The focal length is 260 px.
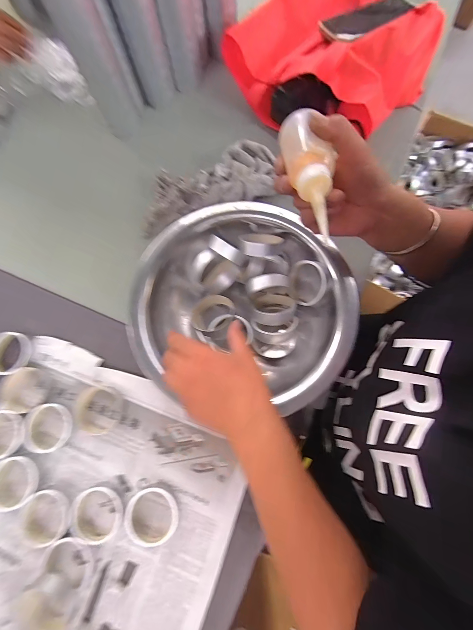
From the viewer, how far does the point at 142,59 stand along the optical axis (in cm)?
46.7

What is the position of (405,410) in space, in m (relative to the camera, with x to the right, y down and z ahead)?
(0.172, 0.097, 0.265)

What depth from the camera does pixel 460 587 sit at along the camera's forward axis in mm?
233

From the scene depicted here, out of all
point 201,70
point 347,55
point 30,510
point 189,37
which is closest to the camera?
point 30,510

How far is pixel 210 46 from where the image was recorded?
52.7 centimetres

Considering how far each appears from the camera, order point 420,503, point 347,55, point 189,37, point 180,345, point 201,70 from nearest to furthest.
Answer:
point 420,503, point 180,345, point 347,55, point 189,37, point 201,70

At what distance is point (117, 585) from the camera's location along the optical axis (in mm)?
329

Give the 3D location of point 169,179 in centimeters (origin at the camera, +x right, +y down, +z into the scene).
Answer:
(-12.3, -24.7, 47.3)

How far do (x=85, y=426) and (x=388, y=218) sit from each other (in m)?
0.483

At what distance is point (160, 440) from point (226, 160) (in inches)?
18.68

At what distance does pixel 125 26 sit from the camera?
422 millimetres

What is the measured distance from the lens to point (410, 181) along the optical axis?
0.825 metres

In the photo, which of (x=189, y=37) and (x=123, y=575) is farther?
(x=189, y=37)

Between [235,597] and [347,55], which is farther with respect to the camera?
[347,55]

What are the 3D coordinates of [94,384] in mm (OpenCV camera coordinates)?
(-215, 106, 396)

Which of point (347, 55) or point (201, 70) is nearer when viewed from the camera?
point (347, 55)

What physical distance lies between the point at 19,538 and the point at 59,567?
77mm

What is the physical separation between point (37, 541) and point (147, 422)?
0.196 m

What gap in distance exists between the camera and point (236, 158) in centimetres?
46.4

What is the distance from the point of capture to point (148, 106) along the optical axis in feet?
1.759

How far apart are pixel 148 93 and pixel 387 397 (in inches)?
26.48

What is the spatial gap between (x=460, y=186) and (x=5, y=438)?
1.240m

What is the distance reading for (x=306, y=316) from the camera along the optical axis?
0.406m
